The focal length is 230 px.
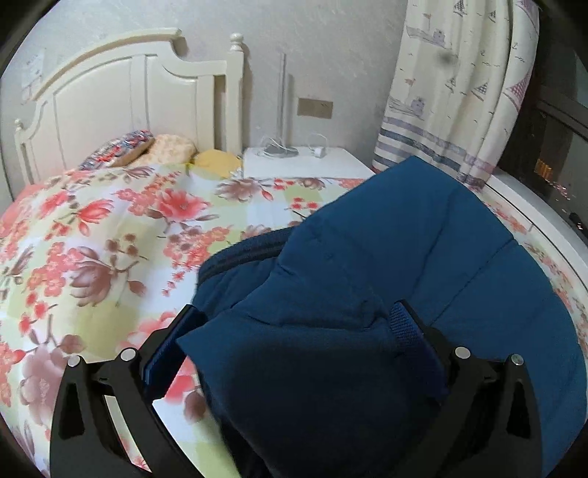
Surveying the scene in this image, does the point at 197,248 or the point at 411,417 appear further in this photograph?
the point at 197,248

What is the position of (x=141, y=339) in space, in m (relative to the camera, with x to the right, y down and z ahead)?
(-0.127, 0.079, 0.142)

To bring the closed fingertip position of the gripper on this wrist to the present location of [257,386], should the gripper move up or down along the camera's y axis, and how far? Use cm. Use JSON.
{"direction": "down", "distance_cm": 2.8}

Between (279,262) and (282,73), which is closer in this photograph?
(279,262)

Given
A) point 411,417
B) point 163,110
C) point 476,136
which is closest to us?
point 411,417

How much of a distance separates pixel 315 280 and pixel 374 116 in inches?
46.51

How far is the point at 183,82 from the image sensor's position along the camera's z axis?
69.2cm

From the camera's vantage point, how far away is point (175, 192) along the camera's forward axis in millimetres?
296

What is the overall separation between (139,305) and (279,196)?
0.24 meters

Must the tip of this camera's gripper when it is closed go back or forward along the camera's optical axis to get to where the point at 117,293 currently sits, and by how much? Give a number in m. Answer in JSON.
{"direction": "forward", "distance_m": 0.023}

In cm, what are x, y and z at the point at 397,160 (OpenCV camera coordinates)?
(41.7, -33.9, 82.7)

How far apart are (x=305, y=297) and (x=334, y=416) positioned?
63 millimetres

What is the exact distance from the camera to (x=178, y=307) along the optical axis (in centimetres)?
17.5

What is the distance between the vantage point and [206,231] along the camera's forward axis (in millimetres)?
259

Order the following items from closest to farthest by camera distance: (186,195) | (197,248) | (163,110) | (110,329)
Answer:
(110,329), (197,248), (186,195), (163,110)

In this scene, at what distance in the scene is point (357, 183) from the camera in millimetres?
401

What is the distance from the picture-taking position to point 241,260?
0.14 m

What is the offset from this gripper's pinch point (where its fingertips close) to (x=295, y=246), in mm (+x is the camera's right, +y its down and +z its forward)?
(0, -32, 6)

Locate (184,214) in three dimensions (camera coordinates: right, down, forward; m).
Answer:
(-0.150, -0.037, 0.278)

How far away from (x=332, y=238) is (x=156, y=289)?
16.7 centimetres

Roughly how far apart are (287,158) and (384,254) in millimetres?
836

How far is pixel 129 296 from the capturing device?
16.1 centimetres

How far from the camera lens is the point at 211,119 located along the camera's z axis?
2.741ft

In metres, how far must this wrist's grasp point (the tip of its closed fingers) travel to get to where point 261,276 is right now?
0.03

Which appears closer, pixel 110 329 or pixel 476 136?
pixel 110 329

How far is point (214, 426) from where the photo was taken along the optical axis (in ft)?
0.34

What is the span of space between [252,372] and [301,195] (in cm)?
28.9
